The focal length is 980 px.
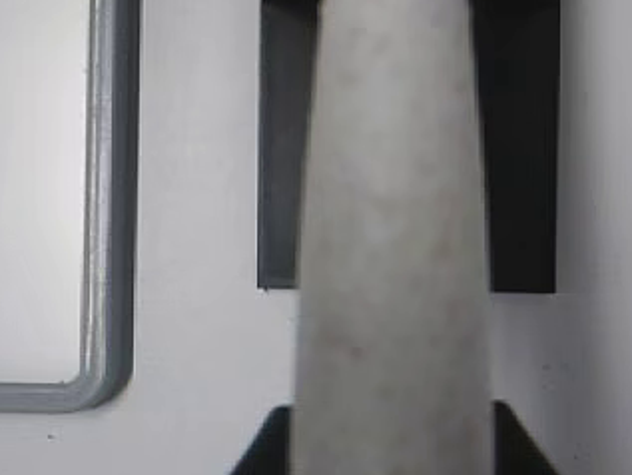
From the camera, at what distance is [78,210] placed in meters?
0.260

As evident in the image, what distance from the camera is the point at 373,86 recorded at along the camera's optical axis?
0.279 ft

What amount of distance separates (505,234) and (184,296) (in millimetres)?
86

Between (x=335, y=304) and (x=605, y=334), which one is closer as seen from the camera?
(x=335, y=304)

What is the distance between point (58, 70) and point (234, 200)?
0.055 meters

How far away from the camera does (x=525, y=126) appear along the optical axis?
25.3 centimetres

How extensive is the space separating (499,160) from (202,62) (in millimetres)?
82

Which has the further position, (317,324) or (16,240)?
(16,240)

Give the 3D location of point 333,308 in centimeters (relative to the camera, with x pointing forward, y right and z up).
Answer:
(8.4, 0.2, -0.6)

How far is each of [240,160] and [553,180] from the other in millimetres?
83

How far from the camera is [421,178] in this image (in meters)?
0.083

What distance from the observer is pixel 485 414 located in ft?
0.286

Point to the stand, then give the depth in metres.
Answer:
(523, 36), 0.252 metres

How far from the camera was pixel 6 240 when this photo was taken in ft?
0.857

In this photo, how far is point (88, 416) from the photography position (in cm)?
26.5

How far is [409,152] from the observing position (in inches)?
3.28

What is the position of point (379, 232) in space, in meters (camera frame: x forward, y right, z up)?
(0.082, 0.005, 0.000)

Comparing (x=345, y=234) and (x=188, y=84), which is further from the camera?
(x=188, y=84)
